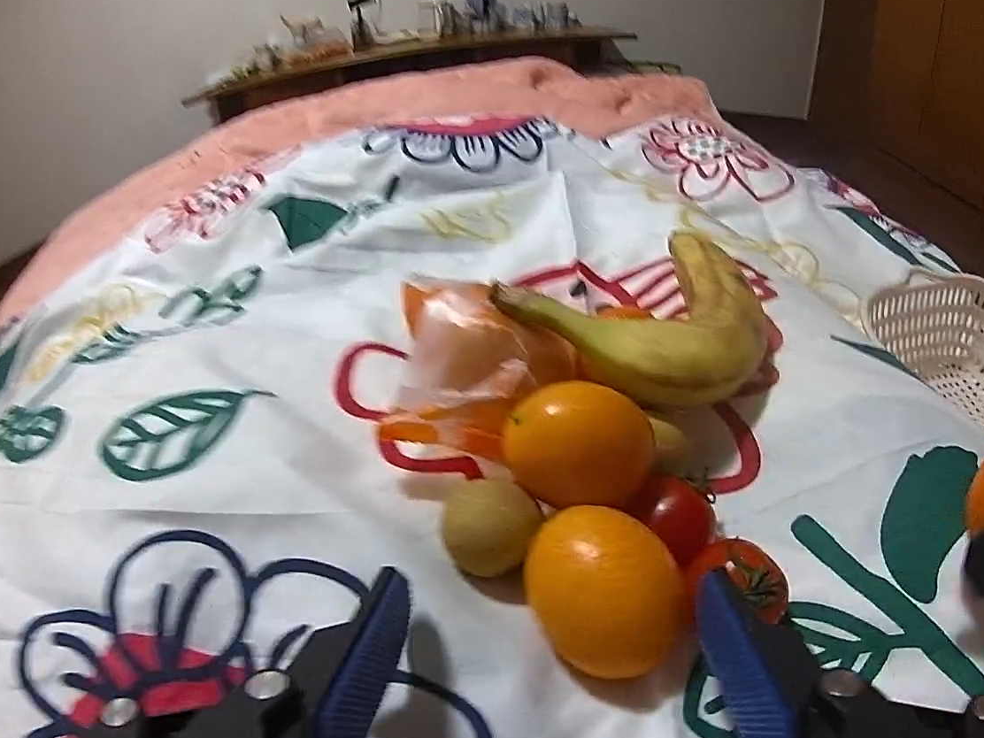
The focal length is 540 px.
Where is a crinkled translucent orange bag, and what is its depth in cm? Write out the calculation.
Pixel: (474, 365)
Edges: (469, 452), (494, 306)
Apparent size = √((494 − 469)² + (452 − 306)²) = 148 px
Actual size ≈ 4.9 cm
Distance from the camera = focal length × actual size / apparent size = 540 × 4.9 / 148 = 17.9 cm
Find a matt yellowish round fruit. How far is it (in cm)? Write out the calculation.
Pixel: (494, 520)
Edges: (463, 571), (509, 481)
Apparent size = √((509 − 463)² + (571 − 481)²) = 101 px
Actual size ≈ 2.7 cm
Distance from the camera = focal length × actual size / apparent size = 540 × 2.7 / 101 = 14.4 cm
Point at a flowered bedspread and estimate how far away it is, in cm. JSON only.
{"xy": [174, 492], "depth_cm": 13.7}
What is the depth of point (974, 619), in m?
0.108
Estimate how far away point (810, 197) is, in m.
0.473
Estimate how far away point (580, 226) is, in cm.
29.5
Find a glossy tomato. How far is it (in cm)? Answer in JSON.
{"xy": [749, 568], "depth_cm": 12.6}
